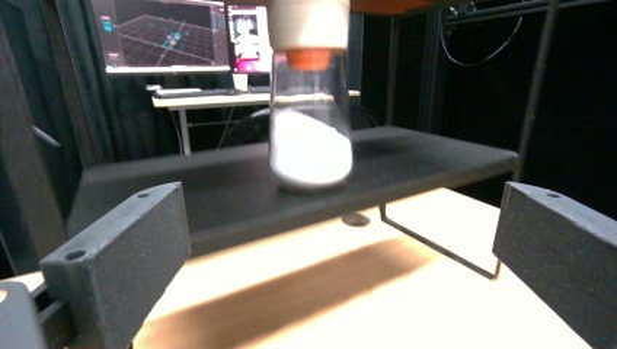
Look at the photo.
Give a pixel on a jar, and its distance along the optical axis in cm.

(309, 109), 21.6 cm

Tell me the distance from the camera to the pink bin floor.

The camera can't see the pink bin floor from here.

